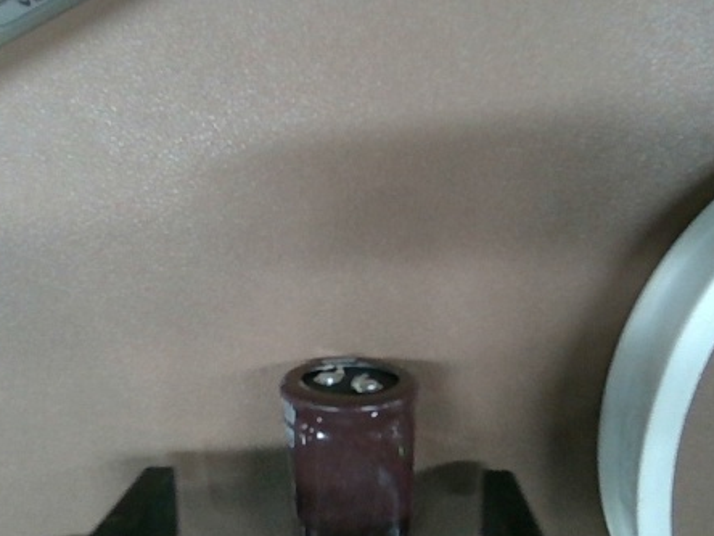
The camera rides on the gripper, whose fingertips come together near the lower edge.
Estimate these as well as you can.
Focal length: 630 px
(1) Where is the dark maroon capacitor @ column 349, row 408 left-right relative to the gripper fingers, and how far? Report lengths in millimeters. Roughly is fine.
Solution: Right by 7 millimetres
(2) Does the white curved strip @ column 681, row 314 appear on the left or right relative to the tool tip?
Solution: Right
